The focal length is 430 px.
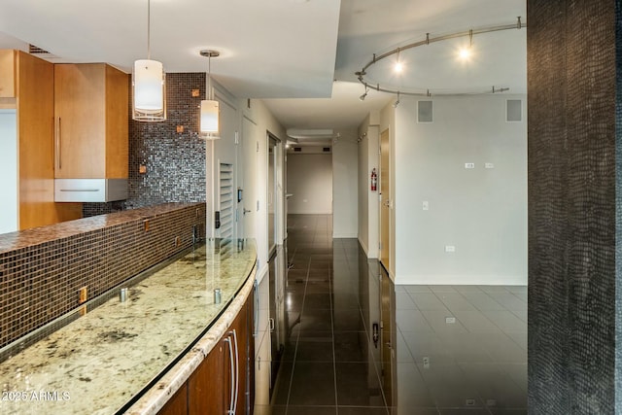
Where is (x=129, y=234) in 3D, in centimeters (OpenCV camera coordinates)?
(-96, 14, 231)

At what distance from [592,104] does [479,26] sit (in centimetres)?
211

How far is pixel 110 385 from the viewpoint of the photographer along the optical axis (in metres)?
1.11

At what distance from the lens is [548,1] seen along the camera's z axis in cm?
181

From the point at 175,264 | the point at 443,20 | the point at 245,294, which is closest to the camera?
the point at 245,294

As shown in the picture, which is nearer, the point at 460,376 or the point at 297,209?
the point at 460,376

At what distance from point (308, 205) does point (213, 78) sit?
14.1 m

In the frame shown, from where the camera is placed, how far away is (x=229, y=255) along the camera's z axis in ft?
9.75

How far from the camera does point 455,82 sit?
507 centimetres

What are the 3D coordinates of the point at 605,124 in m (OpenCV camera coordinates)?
(0.95, -0.27, 1.41)

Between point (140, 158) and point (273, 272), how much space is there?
3650 mm

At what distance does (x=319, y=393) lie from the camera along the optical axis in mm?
3072

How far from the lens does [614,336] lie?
1344 mm

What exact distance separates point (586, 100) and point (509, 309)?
4.04m

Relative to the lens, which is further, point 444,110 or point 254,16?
point 444,110

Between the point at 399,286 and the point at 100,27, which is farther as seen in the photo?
the point at 399,286

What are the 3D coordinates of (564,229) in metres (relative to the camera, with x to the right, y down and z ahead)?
(0.98, 0.09, 1.68)

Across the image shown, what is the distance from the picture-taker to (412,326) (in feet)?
14.5

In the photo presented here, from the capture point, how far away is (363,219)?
928 cm

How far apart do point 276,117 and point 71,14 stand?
244 inches

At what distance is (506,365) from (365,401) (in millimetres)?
1304

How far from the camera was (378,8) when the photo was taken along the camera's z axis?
301 centimetres

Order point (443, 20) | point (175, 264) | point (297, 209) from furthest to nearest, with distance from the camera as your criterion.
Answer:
1. point (297, 209)
2. point (443, 20)
3. point (175, 264)
